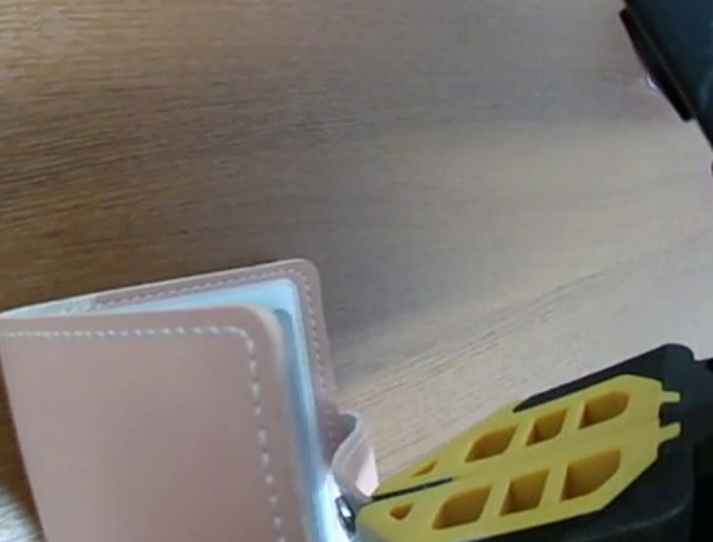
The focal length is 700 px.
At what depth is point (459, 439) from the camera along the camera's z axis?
5.45 inches

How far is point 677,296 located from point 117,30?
0.284 m

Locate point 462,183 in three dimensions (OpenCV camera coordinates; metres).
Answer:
(0.034, -0.028, 0.220)

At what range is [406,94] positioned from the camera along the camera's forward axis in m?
0.206

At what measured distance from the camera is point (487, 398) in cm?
22.3

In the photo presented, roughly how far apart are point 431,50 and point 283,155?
7.0cm

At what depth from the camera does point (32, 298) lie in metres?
0.136

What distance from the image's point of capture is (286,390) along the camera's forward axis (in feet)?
0.281

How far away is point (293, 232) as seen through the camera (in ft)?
0.587

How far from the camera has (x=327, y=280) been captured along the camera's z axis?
18.5 cm

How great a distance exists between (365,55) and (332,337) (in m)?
0.082

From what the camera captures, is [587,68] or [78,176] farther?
[587,68]

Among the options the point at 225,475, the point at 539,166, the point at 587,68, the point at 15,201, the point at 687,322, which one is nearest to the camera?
the point at 225,475

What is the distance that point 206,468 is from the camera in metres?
0.093

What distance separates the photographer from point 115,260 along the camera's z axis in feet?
0.487

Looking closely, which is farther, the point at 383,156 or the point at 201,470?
the point at 383,156

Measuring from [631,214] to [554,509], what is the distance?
0.224 m

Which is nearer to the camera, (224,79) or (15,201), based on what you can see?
(15,201)

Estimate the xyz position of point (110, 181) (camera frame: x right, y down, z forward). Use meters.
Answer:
(-0.055, -0.020, 0.148)

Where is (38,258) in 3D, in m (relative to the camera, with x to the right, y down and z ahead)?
(-0.068, -0.002, 0.137)

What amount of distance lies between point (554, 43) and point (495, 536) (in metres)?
0.218

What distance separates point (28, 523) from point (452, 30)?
19.4 centimetres

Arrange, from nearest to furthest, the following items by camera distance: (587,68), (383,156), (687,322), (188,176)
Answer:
(188,176), (383,156), (587,68), (687,322)
